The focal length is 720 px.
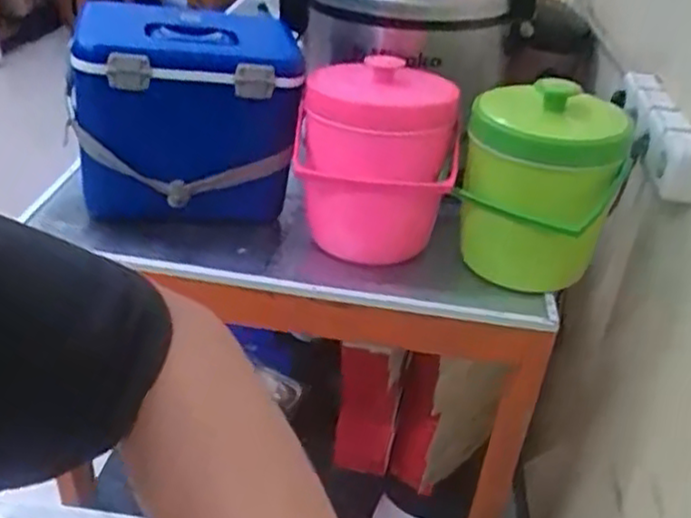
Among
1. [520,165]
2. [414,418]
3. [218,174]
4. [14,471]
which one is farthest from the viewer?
[414,418]

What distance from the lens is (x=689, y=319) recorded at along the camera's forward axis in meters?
1.345

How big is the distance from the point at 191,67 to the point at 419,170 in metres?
0.370

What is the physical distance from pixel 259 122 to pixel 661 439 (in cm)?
110.2

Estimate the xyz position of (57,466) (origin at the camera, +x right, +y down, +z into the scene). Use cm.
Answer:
(-12.3, 8.9, 30.9)

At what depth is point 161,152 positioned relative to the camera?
40.32 inches

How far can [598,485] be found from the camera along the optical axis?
5.298ft

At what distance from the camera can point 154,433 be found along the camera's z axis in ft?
1.023

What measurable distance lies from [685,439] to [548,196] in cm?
85.6

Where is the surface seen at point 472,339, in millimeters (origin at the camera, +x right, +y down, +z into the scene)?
(180, 113, 1017)

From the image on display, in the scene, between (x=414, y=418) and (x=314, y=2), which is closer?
(x=314, y=2)

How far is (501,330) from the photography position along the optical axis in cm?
99.8

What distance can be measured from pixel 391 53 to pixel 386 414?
0.763 m

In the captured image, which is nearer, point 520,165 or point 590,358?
point 520,165

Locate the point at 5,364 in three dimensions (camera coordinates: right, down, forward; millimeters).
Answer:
(-132, 41, 281)

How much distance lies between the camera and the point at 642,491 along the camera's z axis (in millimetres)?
1561

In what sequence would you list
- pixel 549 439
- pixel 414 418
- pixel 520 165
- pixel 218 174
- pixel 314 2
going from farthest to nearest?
pixel 549 439 → pixel 414 418 → pixel 314 2 → pixel 218 174 → pixel 520 165

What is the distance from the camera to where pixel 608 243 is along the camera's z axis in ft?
4.285

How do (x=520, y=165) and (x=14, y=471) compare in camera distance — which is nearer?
(x=14, y=471)

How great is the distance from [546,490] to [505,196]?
923 millimetres

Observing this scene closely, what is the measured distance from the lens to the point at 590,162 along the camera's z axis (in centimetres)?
93.2

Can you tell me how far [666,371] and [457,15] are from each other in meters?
0.843

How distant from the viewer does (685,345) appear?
1.387m
